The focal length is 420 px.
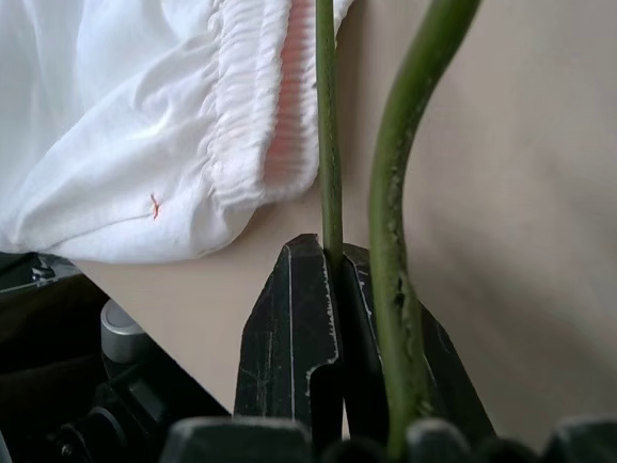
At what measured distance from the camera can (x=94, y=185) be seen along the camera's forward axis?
0.561 ft

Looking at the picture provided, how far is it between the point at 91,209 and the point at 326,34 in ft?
0.453

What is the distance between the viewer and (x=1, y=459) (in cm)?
25.0

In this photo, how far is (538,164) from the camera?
3.73 inches

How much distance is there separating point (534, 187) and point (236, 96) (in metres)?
0.080

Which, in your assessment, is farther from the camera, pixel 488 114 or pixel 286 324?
pixel 488 114

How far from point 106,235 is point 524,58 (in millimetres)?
157

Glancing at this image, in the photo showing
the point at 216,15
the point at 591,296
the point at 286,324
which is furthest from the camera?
the point at 216,15

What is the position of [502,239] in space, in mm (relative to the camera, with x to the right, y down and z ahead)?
(45, 2, 100)

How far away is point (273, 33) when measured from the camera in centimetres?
11.4

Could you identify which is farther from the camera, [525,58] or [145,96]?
[145,96]

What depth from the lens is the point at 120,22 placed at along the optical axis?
6.48 inches

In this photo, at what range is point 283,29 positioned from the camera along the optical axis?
113mm

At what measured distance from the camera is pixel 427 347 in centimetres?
6.1

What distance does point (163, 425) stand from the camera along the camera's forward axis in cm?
32.2

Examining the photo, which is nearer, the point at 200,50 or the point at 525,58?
the point at 525,58

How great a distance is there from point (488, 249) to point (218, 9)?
0.344 feet

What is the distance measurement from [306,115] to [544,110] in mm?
55

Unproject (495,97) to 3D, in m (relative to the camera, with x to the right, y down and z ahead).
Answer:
(0.043, -0.031, 0.098)

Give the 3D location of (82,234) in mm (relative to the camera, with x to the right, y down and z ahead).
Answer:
(-101, 1, 185)

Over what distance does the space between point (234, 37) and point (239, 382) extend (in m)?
0.100

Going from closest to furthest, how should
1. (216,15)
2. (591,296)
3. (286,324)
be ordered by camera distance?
(286,324)
(591,296)
(216,15)

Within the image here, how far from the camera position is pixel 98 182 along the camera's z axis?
0.168 meters
